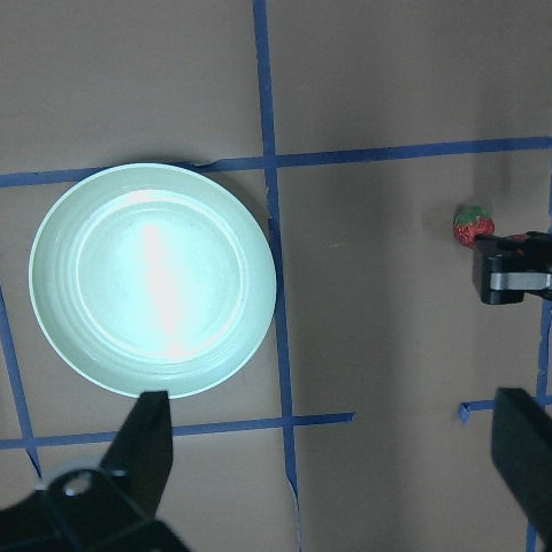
Operator: Camera's-eye view: which sideways move, right or left, would risk hitting the strawberry near (x=473, y=221)?
Robot: Right.
Operator: Camera's-eye view: which sideways move, right or left, would carry the gripper clear of the strawberry near (x=473, y=221)?
Robot: Left.
